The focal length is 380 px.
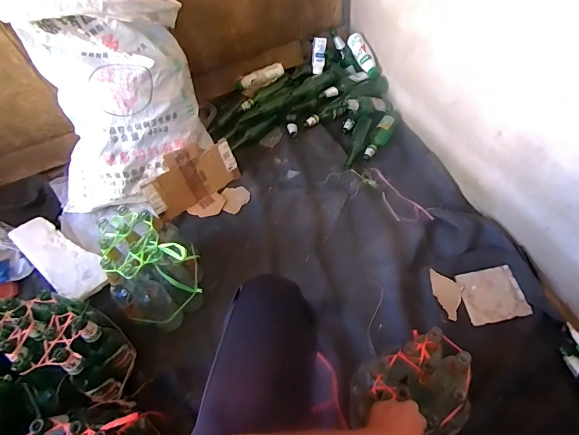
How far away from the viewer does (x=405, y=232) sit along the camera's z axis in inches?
45.81

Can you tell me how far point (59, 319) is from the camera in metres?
0.840

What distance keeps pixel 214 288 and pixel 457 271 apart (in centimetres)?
70.6

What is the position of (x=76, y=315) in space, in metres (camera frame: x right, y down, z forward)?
(-0.461, 0.213, 0.847)

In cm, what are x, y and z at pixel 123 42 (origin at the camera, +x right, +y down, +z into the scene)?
(-45.7, -48.4, 107.7)

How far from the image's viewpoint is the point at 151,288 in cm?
96.3

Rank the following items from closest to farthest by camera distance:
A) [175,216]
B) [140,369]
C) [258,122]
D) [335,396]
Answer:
[335,396] → [140,369] → [175,216] → [258,122]

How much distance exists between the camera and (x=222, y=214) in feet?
4.224

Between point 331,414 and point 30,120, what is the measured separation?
1389 mm

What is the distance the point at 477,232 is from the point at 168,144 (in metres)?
0.983

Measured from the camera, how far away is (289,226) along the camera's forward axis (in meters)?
1.224

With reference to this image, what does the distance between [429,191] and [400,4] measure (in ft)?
2.023

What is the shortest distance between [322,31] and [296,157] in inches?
22.10

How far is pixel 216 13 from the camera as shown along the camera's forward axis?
1343mm

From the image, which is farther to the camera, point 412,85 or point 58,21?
point 412,85

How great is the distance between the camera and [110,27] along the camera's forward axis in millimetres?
1045

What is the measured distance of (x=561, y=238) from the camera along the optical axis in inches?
35.87

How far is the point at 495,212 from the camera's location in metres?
1.098

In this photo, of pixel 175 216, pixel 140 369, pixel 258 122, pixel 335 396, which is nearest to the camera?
pixel 335 396

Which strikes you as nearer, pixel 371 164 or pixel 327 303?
pixel 327 303

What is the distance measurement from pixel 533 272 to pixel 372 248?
44.2 centimetres

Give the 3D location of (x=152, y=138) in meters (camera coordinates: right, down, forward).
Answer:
(-0.410, -0.237, 1.162)

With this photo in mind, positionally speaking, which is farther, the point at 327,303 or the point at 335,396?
the point at 327,303
